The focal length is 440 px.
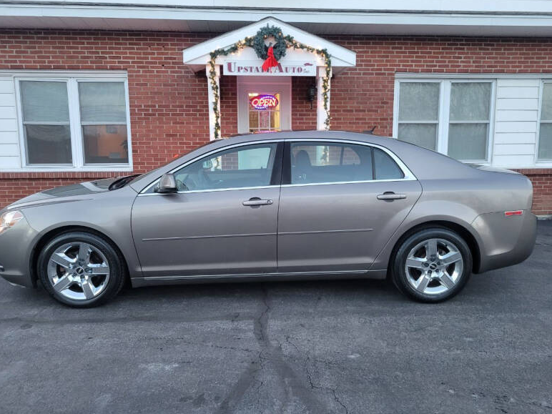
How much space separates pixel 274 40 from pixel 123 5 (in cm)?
260

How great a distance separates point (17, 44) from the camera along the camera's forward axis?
7387mm

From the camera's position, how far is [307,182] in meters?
4.03

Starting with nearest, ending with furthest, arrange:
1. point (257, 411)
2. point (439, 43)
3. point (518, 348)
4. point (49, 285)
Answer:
point (257, 411) → point (518, 348) → point (49, 285) → point (439, 43)

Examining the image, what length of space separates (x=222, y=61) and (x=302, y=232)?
3587 mm

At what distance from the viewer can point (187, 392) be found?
8.93 feet

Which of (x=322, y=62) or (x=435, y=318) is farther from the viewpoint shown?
(x=322, y=62)

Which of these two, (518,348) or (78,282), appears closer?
(518,348)

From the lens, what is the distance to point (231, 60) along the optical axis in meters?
6.40

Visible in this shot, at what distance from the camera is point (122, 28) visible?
740 centimetres

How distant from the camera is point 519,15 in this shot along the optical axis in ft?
24.2

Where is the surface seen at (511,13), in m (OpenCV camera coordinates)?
(3.98, -3.28, 7.38)

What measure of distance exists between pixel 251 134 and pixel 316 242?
1.23 m

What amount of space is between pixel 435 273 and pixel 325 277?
1.01 metres

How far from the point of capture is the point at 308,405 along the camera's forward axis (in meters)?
2.58

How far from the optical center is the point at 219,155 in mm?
4080

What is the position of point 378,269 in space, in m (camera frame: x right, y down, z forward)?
(0.96, 0.59, 4.07)

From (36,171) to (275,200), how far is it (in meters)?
5.82

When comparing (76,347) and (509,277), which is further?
(509,277)

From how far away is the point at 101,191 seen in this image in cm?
407

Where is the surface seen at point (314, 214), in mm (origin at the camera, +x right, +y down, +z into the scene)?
(351, 71, 3923)

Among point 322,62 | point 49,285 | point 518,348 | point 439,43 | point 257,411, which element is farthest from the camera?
point 439,43

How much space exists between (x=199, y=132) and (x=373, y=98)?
326 cm
